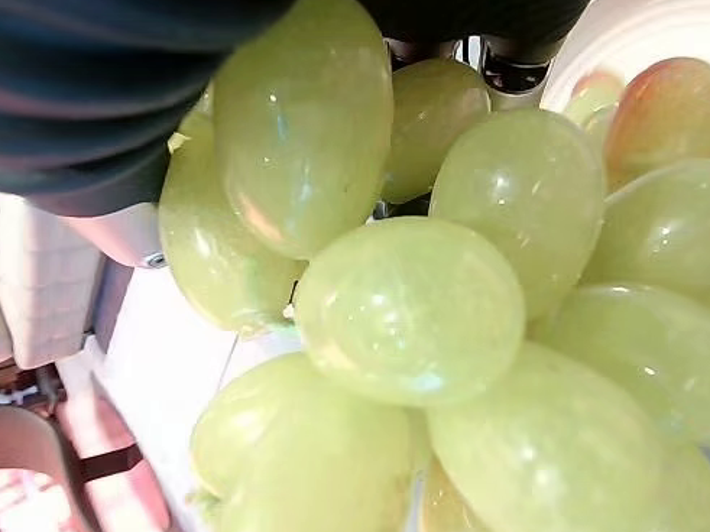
Does the surface at [528, 528] appear closer to the camera than the surface at [457, 132] in this picture? Yes or no?
Answer:
yes
What's the depth of the surface at [16, 106] in this frame? (in mm)
Answer:
It's about 48 mm away.
what depth is the surface at [525, 162] at
(in mm)
Answer:
Around 68 mm.
What's the distance between the surface at [239, 210] and the surface at [457, 132]? (in mm)
Answer:
Close to 46 mm.
Depth to the surface at [308, 363], please. (in mm)
Answer:
Approximately 73 mm.
I'd like the distance from the camera to the surface at [570, 441]. (in mm)
Answer:
59 mm, roughly.
How far from the camera would you say the surface at [239, 210] is? (in mm)
Answer:
Estimated at 69 mm.
